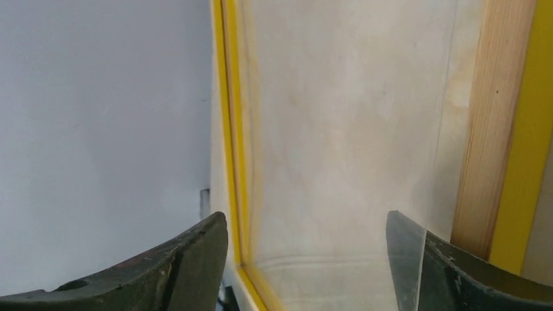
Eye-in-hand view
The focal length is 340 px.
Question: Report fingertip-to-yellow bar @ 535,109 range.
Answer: approx 3.6 inches

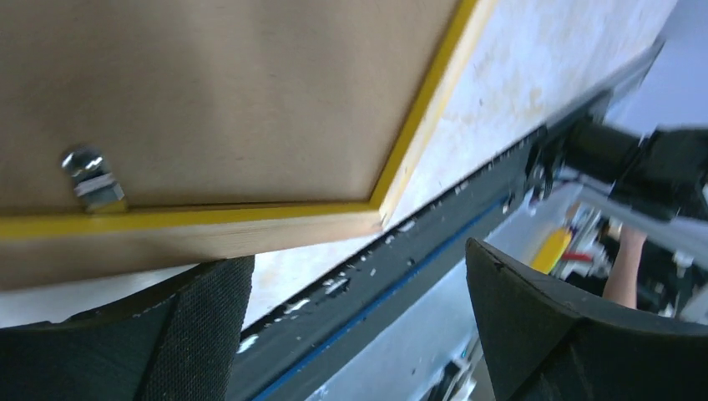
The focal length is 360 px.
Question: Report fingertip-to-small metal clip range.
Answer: approx 3.8 inches

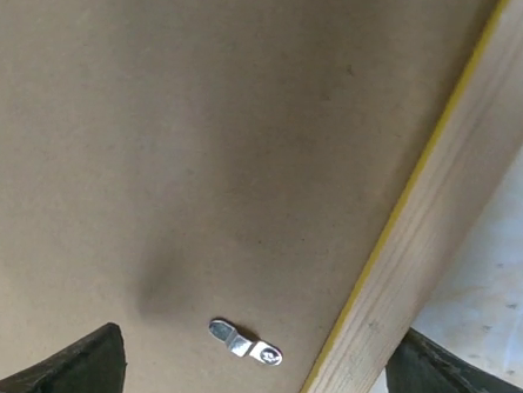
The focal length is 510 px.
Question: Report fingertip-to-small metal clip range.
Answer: approx 0.6 inches

